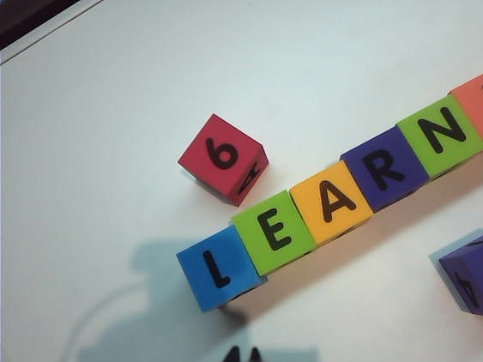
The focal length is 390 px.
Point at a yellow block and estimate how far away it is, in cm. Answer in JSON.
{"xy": [330, 202], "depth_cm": 29.8}
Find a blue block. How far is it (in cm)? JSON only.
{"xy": [218, 266], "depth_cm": 29.8}
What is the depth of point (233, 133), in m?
0.315
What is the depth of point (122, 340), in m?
0.346
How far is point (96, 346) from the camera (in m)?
0.347
